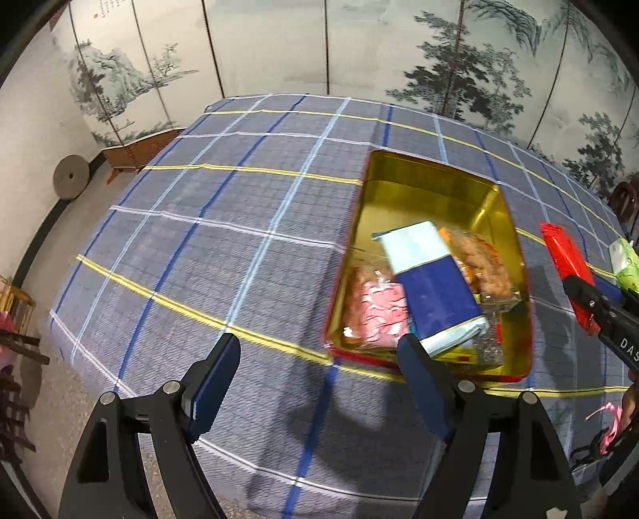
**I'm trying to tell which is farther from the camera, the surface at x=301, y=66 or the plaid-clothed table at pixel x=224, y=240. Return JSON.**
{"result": "surface at x=301, y=66"}

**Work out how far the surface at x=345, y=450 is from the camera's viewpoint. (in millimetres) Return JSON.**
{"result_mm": 155}

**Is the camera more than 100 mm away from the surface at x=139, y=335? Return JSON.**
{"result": true}

